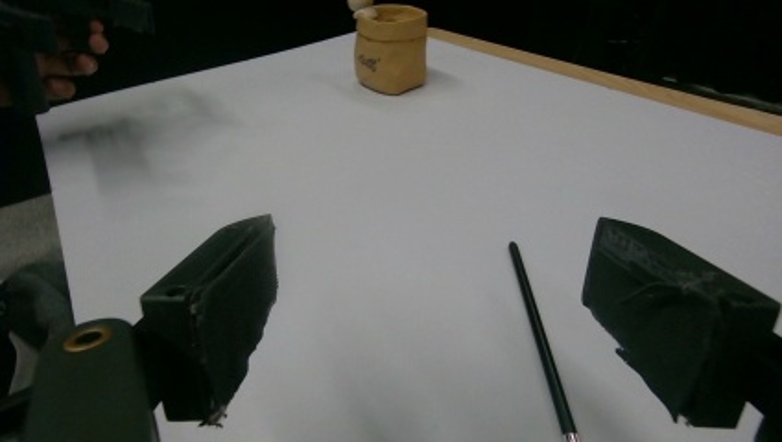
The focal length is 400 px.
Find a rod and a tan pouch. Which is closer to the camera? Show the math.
Rod: pixel (546, 358), depth ≈ 18.7 cm
Tan pouch: pixel (390, 59), depth ≈ 41.7 cm
Depths: 18.7 < 41.7
Closer: rod
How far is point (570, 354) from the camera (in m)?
0.190
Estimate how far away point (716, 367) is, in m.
0.060
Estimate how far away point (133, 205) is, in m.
0.306
